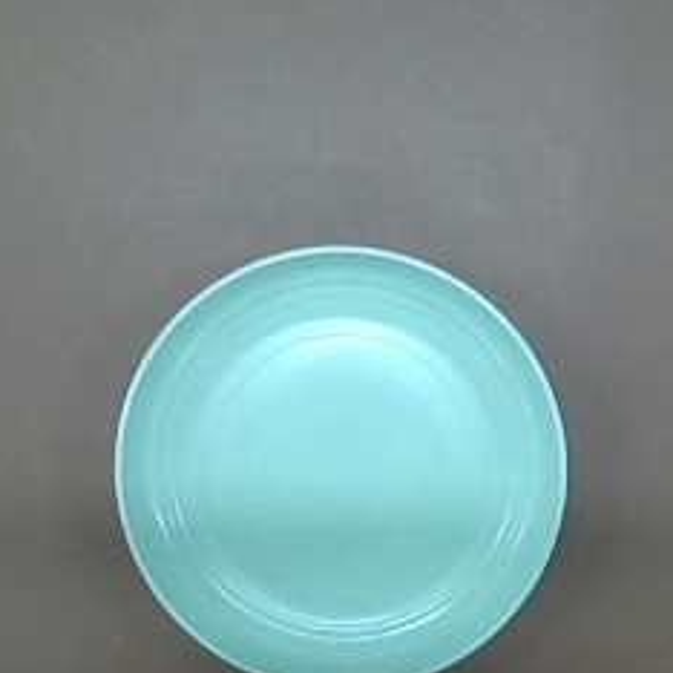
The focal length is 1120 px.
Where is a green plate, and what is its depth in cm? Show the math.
Location: (340, 450)
Edge pixels: (116, 470), (565, 470)
Span in the image = 565 − 116 = 449 px
Real span ≈ 19.7 cm
Depth = focal length × real span / span in the image = 1120 × 19.7 / 449 = 49.1 cm
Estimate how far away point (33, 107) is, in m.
0.493
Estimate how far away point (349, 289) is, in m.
0.492
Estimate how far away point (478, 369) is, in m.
0.499
